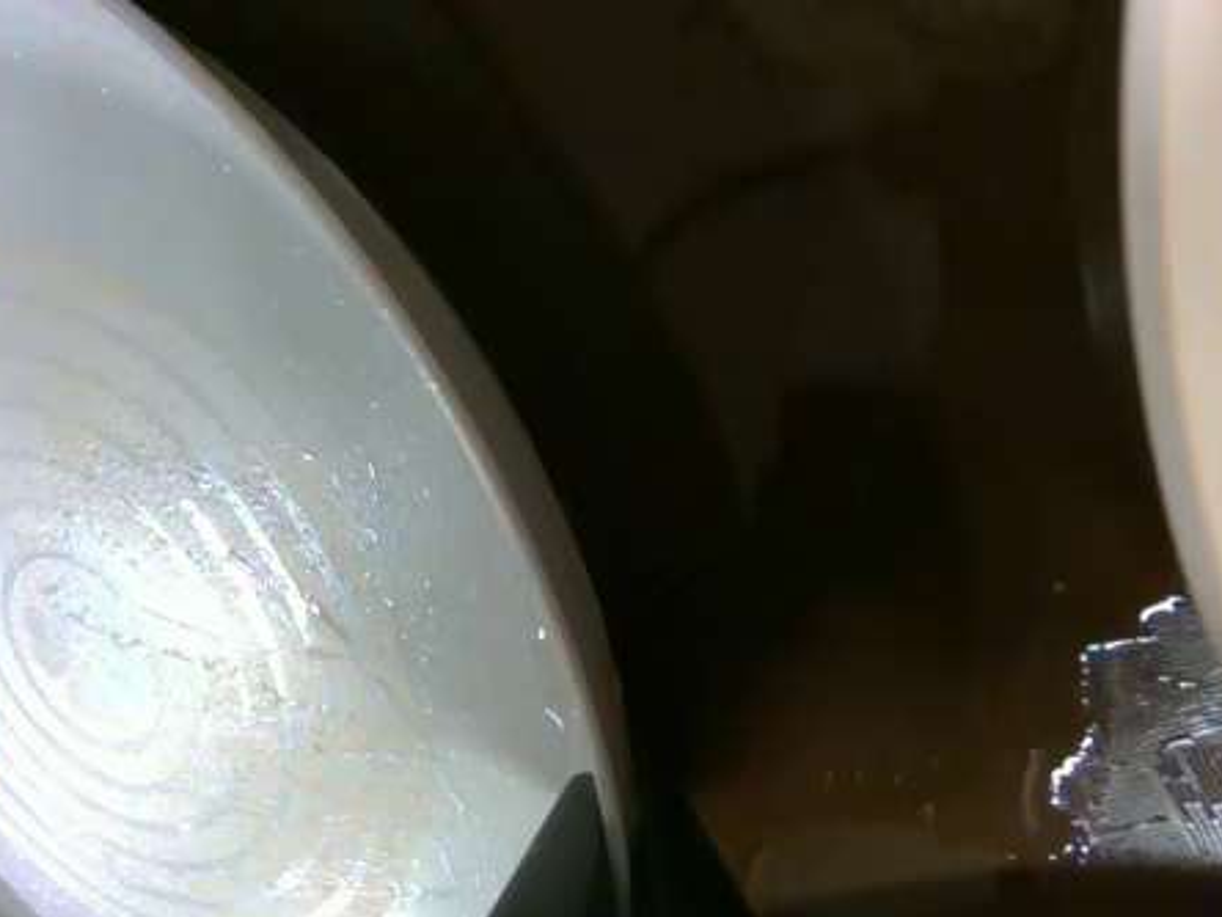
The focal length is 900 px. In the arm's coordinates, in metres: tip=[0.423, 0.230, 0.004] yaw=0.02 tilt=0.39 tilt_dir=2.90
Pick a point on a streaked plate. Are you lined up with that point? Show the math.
Streaked plate: pixel (163, 552)
Where the gripper would land: (646, 777)
Error right in the picture ≈ -0.066 m
Error up in the picture ≈ 0.018 m
Picture right, in the arm's axes = (cos(yaw), sin(yaw)) = (cos(0.02), sin(0.02)) = (1.000, 0.020)
Picture up, in the arm's axes = (-sin(yaw), cos(yaw)) = (-0.020, 1.000)
Move = error right × picture right + error up × picture up = -0.066 × (1.000, 0.020) + 0.018 × (-0.020, 1.000) = (-0.066, 0.017) m
Target = tip + move = (0.423, 0.230) + (-0.066, 0.017) = (0.357, 0.247) m
Length of the move = √((-0.066)² + 0.017²) = 0.068 m
Lined up (within 0.02 m)? 0.068 ≥ 0.02, so no
